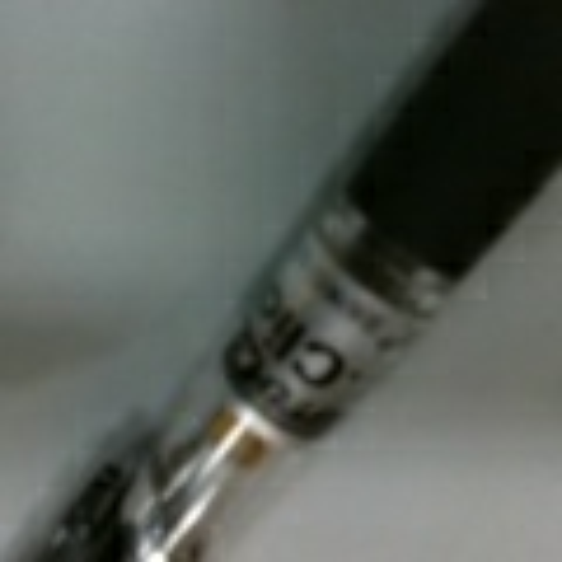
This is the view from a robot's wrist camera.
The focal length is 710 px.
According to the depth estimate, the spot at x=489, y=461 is 73 mm from the camera.
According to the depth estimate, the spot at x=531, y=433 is 71 mm from the camera.
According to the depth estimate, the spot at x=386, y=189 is 53 mm from the camera.
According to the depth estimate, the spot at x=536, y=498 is 75 mm from the camera.
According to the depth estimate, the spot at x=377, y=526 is 77 mm from the camera.
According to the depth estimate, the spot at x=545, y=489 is 74 mm from the camera.
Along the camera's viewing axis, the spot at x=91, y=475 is 74 mm out.
